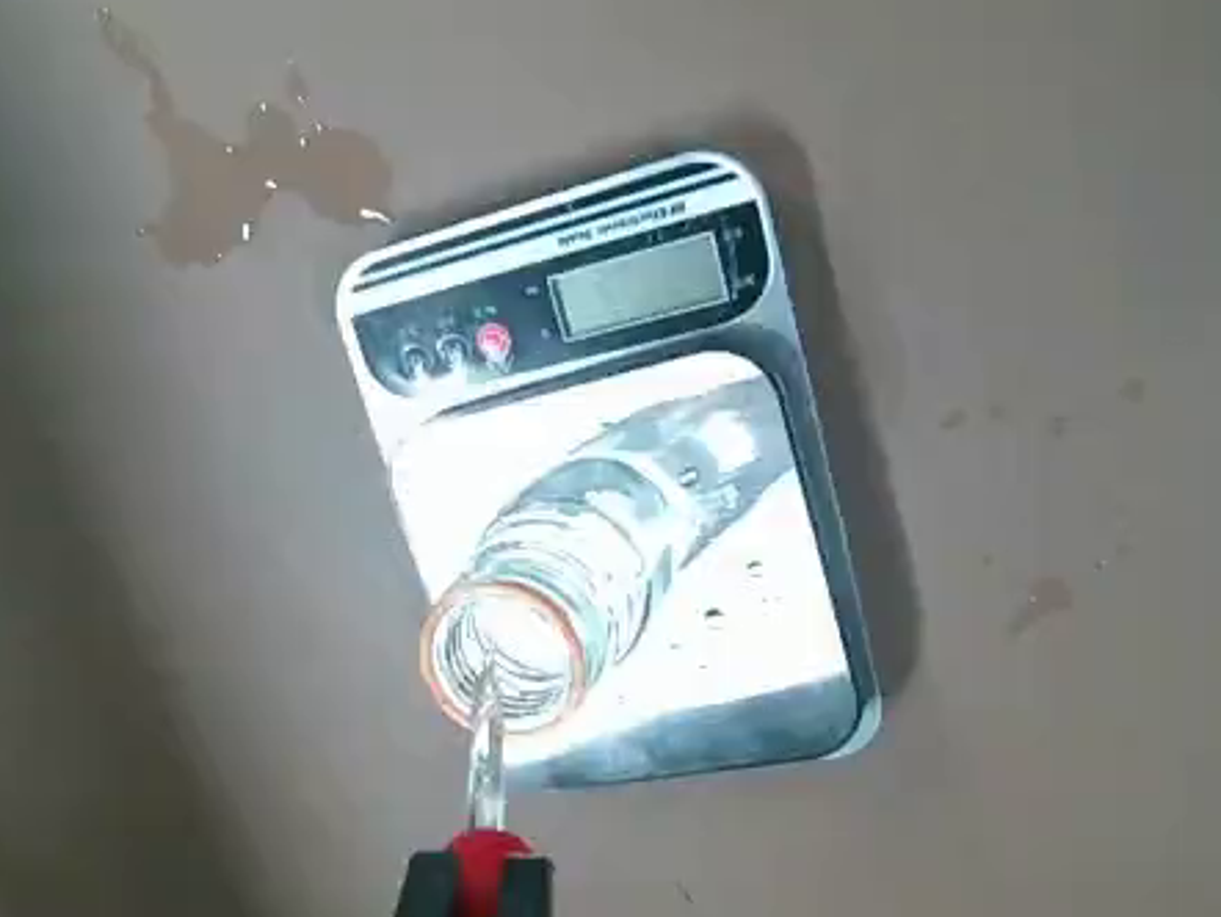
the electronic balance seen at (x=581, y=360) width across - 0.139 meters
